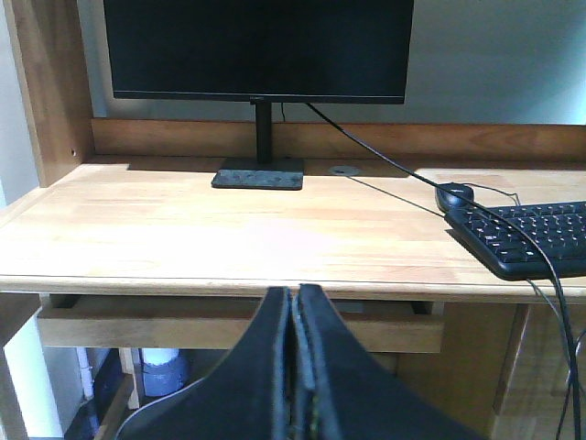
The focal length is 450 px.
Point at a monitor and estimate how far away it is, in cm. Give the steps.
Location: (257, 47)
Edge pixels: (113, 94), (404, 94)
Size in pixels = 404 - 113 = 291 px
Physical size: about 53.2 cm
Distance = focal length * physical size / size in pixels = 450 * 53.2 / 291 = 82.3 cm
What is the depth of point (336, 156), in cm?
103.8
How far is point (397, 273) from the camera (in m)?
0.58
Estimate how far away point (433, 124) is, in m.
1.02
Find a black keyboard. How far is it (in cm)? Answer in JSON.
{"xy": [531, 234], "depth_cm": 62.6}
